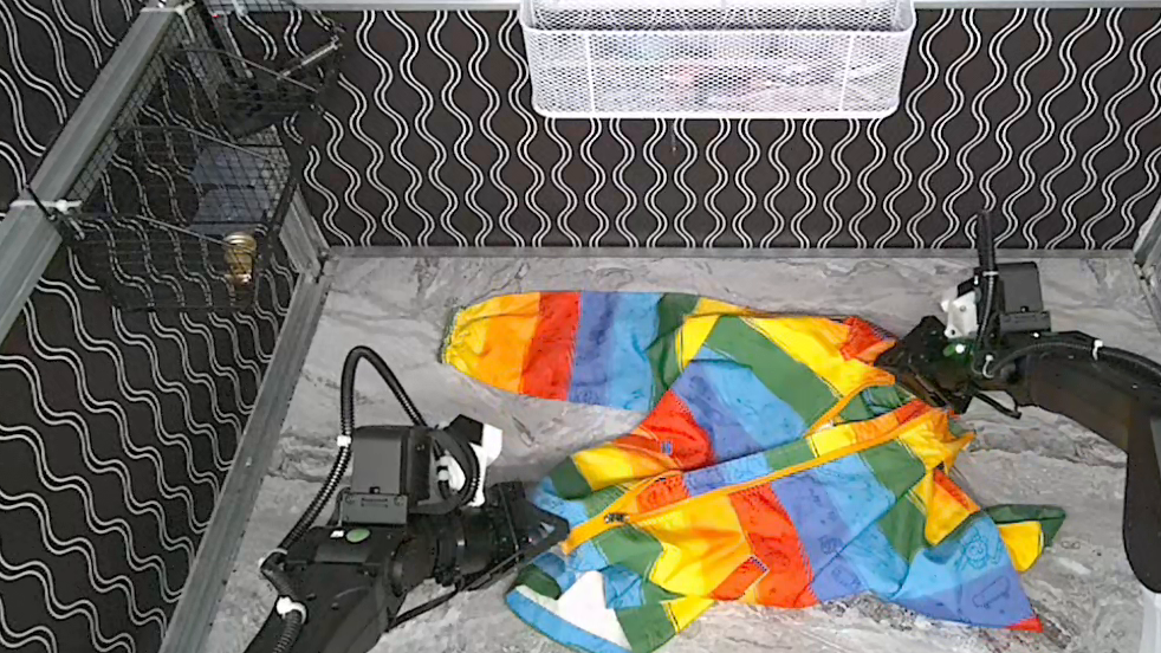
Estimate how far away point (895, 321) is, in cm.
114.7
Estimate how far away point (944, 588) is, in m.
0.881
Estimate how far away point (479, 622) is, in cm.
89.8
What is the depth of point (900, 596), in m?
0.892
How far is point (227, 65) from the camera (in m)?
0.989
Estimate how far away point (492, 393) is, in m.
1.080
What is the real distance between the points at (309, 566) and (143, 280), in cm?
47.4
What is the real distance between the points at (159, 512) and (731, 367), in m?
0.636
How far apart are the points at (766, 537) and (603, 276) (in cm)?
44.7
